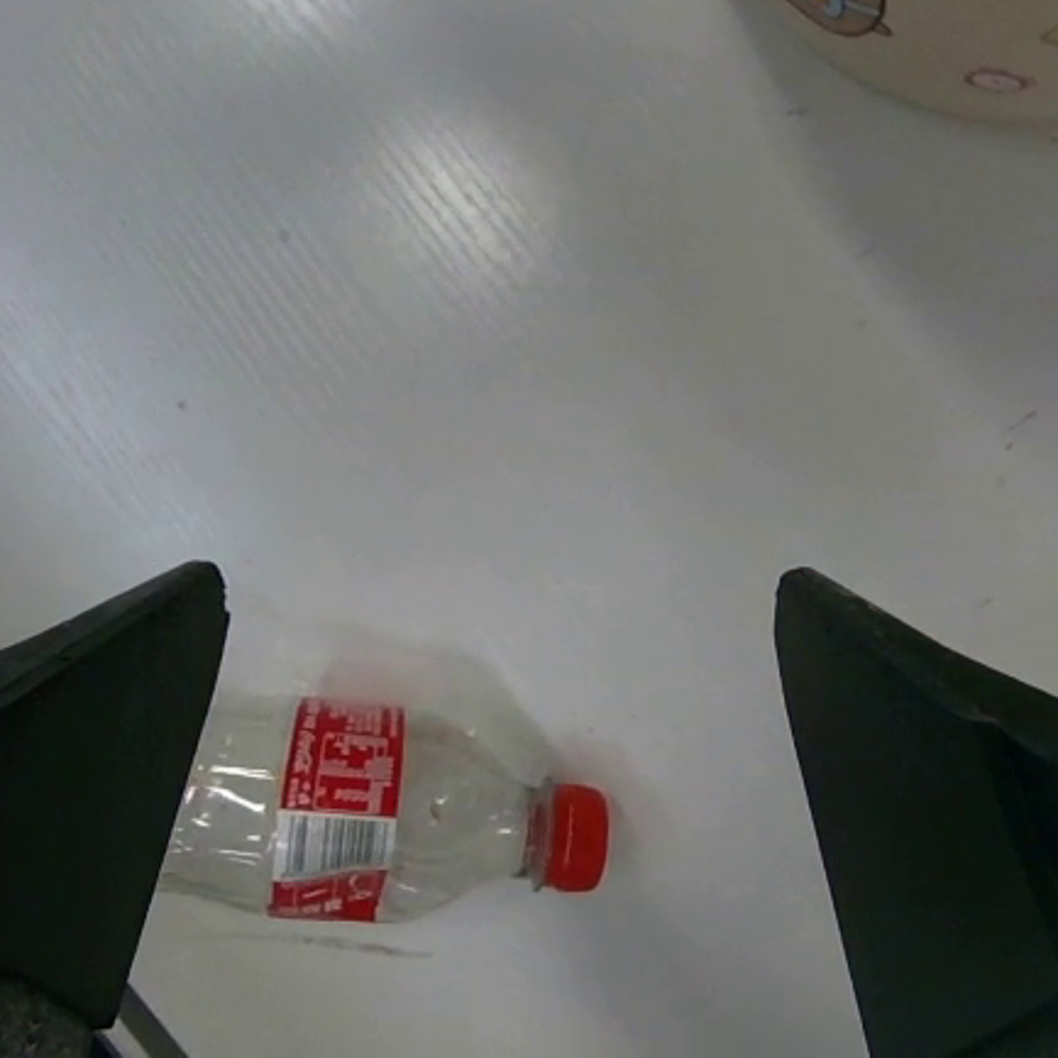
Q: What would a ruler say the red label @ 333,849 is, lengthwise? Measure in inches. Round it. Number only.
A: 2
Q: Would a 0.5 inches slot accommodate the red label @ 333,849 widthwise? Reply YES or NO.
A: NO.
